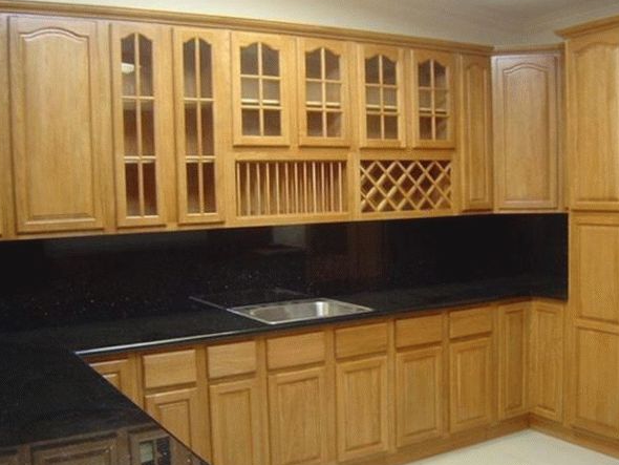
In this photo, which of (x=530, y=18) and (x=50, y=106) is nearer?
(x=50, y=106)

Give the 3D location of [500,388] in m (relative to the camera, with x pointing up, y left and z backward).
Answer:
(-0.88, -1.08, -3.80)

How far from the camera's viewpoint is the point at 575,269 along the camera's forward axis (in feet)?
11.9

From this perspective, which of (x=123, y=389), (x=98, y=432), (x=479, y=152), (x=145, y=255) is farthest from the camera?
(x=479, y=152)

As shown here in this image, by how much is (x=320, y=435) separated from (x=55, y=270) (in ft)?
4.74

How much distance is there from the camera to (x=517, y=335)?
3.85 meters

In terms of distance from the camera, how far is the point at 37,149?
9.44 feet

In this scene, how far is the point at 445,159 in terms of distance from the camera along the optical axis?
3.88m

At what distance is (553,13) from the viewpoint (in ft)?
13.8

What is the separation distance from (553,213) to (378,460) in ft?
6.05

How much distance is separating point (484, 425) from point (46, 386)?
2447mm

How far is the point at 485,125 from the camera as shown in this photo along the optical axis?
398 centimetres

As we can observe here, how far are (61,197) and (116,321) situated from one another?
67 cm

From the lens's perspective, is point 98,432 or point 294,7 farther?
point 294,7

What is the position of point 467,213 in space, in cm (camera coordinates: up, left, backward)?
(11, -92, -396)

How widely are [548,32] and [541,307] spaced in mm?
1768

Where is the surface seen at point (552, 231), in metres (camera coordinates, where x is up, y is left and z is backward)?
(0.01, -1.53, -4.25)

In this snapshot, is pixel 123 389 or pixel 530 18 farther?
pixel 530 18

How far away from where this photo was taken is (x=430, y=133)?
3841 millimetres

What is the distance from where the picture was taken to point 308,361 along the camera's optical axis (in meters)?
3.17

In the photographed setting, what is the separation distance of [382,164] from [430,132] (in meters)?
0.36

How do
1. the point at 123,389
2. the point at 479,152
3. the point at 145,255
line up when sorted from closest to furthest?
the point at 123,389 → the point at 145,255 → the point at 479,152

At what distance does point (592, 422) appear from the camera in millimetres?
3564
